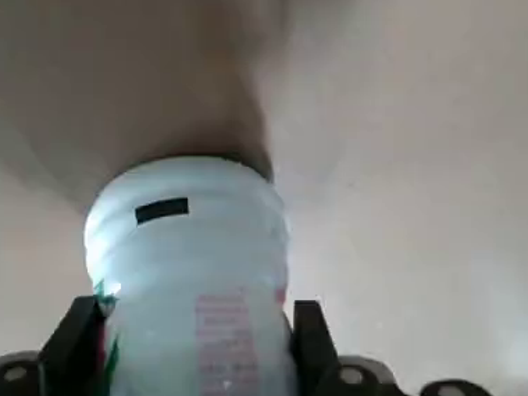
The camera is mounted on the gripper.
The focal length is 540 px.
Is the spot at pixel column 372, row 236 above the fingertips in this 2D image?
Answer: yes
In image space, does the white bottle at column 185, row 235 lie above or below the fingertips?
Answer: above
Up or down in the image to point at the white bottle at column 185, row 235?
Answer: up
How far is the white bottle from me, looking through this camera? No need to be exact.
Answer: roughly 141 millimetres
